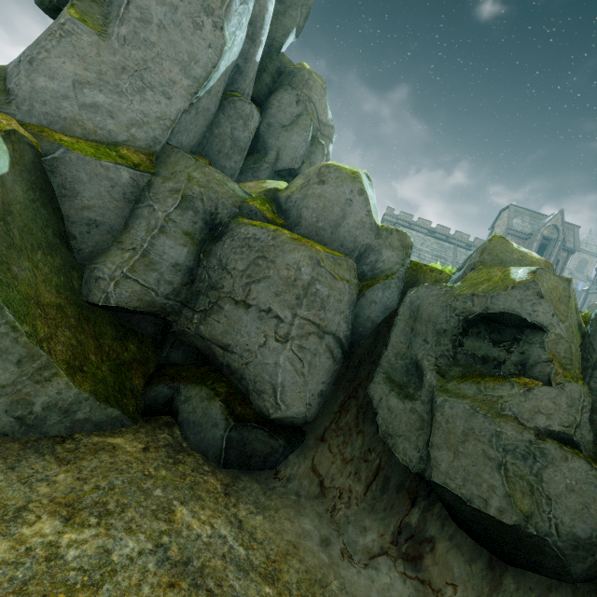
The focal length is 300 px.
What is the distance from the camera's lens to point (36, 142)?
690 cm

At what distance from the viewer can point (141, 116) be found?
854 cm

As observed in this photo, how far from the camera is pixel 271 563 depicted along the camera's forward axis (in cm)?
519

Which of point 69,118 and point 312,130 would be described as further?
point 312,130

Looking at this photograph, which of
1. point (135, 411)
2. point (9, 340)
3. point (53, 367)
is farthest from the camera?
point (135, 411)

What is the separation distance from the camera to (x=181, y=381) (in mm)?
8219

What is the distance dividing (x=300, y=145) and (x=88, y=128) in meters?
9.08

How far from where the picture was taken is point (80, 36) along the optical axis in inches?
299

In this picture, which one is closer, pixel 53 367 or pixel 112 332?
pixel 53 367

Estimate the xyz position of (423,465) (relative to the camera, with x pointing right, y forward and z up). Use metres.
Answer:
(2.39, 5.73, -3.19)

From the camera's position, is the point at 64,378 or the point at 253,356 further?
the point at 253,356

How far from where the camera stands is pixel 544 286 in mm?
5426

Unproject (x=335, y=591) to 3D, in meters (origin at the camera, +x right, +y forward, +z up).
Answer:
(0.64, 5.16, -5.07)

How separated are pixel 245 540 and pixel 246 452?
204 cm

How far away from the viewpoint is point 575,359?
507 centimetres

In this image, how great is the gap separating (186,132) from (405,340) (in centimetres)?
940

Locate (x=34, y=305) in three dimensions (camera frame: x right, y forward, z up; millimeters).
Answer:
(-5295, 5977, -140)

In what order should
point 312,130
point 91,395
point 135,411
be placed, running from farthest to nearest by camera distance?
point 312,130 > point 135,411 > point 91,395

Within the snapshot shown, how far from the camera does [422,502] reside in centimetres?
644

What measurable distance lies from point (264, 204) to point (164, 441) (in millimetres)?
7069

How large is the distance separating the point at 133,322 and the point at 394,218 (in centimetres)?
4611

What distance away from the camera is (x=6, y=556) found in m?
3.82

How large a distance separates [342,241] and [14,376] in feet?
26.4
